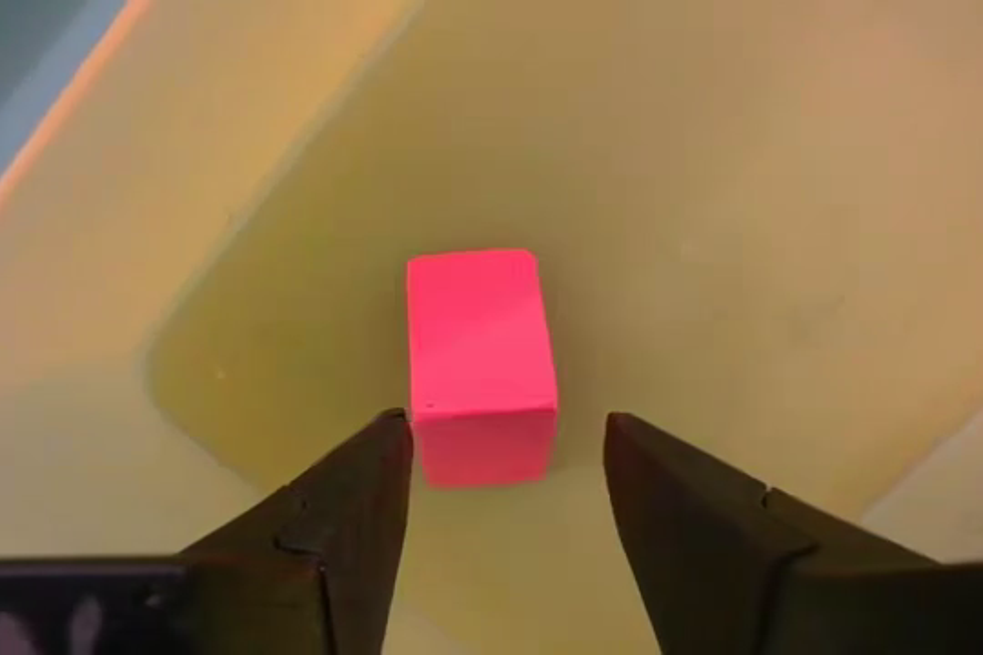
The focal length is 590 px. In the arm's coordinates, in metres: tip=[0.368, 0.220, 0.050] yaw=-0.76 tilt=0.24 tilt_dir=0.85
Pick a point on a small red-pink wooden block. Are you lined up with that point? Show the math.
Small red-pink wooden block: at (481, 364)
Spot straight below the gripper: (509, 429)
Offset right in the picture ≈ -0.005 m
Offset up in the picture ≈ 0.013 m
Picture right, in the arm's axes = (cos(yaw), sin(yaw)) = (cos(-0.76), sin(-0.76)) = (0.725, -0.689)
Picture up, in the arm's axes = (-sin(yaw), cos(yaw)) = (0.689, 0.725)
Move = offset right * picture right + offset up * picture up = -0.005 * (0.725, -0.689) + 0.013 * (0.689, 0.725) = (0.005, 0.013) m
New position = tip + move = (0.368, 0.220) + (0.005, 0.013) = (0.373, 0.233) m
Distance to move = sqrt(0.005^2 + 0.013^2) = 0.014 m
Lined up (within 0.02 m)? 0.014 < 0.02, so yes
